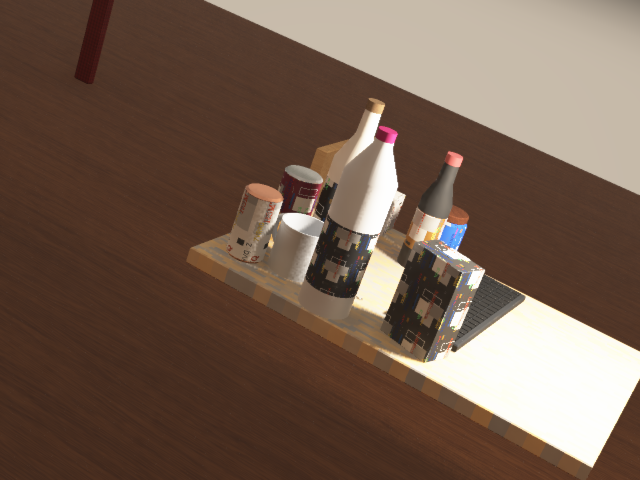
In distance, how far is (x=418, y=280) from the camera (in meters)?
1.606

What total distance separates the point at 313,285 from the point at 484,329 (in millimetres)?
345

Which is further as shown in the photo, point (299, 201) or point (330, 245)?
point (299, 201)

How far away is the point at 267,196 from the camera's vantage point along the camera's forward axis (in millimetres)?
1694

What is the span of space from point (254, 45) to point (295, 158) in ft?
6.495

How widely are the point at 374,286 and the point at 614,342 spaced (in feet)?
1.610

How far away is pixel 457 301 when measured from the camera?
158.3cm

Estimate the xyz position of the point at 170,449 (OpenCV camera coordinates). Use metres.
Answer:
(-0.339, 0.476, 2.344)

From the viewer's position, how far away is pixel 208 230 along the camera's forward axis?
11.618 ft

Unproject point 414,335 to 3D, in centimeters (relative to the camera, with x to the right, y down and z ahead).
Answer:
(14.8, 15.0, 161.8)

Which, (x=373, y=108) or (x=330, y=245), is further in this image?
(x=373, y=108)

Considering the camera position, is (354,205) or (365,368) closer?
(354,205)

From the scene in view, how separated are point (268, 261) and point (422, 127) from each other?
420.6 cm

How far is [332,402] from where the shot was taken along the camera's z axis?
2.767 m

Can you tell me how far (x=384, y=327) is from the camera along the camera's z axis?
1.659 metres

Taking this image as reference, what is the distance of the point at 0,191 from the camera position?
10.773ft

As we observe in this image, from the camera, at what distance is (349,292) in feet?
5.356

